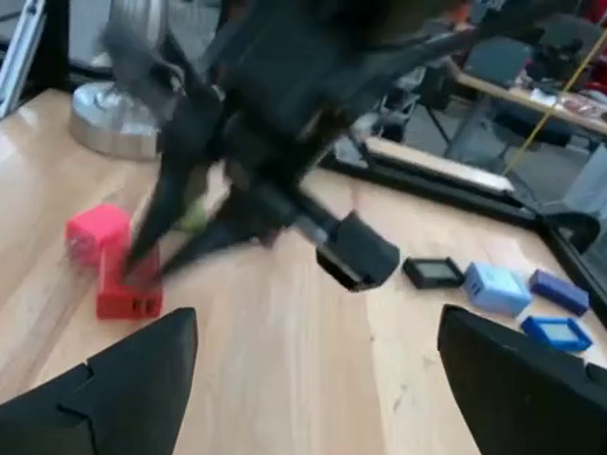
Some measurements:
> If the red block at (99, 226) were shoved to the right across the picture, would it head toward the edge or the middle?
The middle
> If the red block at (99, 226) shifted slightly left in the frame, would the horizontal distance between the red block at (99, 226) and the light blue block at (498, 292) shrink?
No
> Which side edge, left or right, could the light blue block at (498, 292) reach only after the longer sideways trip?
Left
